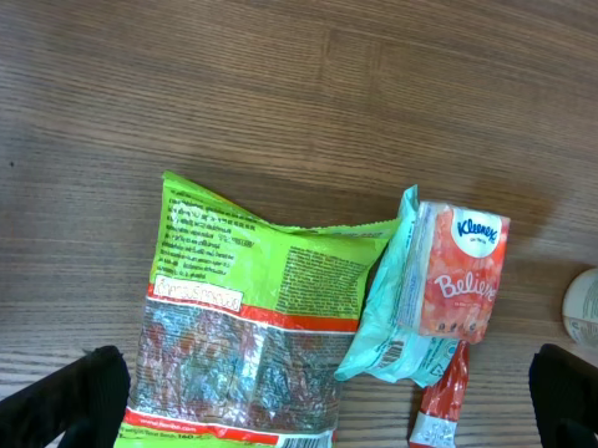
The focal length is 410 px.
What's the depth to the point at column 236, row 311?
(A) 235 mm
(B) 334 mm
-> (A)
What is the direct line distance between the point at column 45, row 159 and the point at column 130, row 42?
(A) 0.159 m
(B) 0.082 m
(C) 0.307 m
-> (B)
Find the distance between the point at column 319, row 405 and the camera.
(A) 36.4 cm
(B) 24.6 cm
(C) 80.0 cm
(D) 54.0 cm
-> (B)
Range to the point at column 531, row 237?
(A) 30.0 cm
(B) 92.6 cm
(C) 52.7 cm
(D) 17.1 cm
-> (A)
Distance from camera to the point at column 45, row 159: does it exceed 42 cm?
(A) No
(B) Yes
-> (A)
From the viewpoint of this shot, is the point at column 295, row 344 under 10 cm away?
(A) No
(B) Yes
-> (A)
